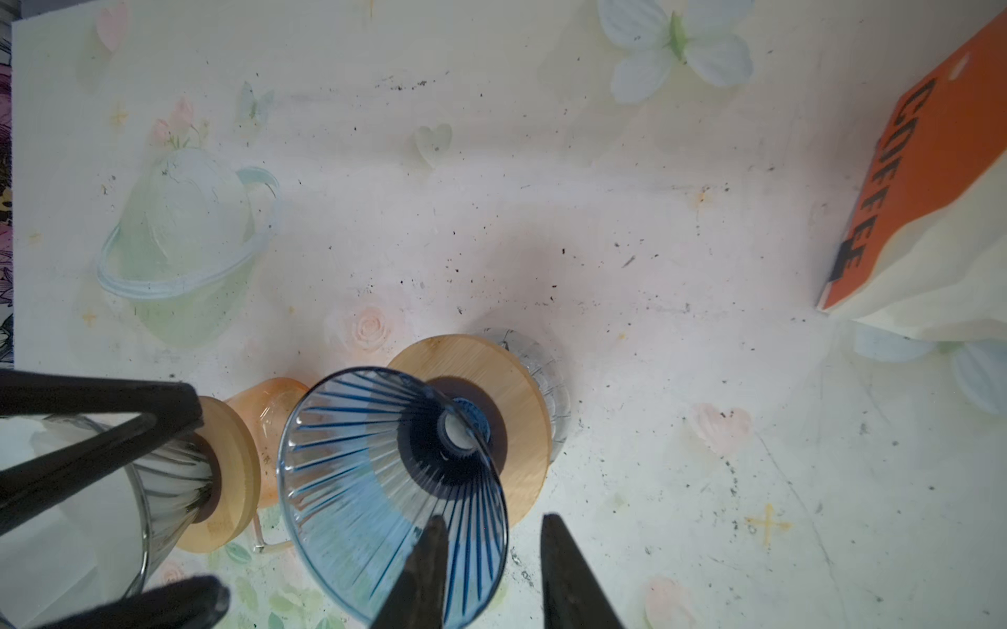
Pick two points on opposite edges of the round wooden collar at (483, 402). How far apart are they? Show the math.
Physical size ~ 8.5 cm
Opposite edges: (433, 337), (544, 481)
Size in pixels = sqrt((544 - 433)**2 + (481 - 337)**2) = 182 px
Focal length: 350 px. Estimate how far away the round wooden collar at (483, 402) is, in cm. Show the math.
Distance from the camera = focal length * physical size / size in pixels = 350 * 8.5 / 182 = 16.3 cm
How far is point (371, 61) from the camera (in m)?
0.307
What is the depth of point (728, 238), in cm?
23.8
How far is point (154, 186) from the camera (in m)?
0.383
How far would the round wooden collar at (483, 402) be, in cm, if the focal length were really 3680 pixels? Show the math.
Distance from the camera = focal length * physical size / size in pixels = 3680 * 8.5 / 182 = 171.9 cm
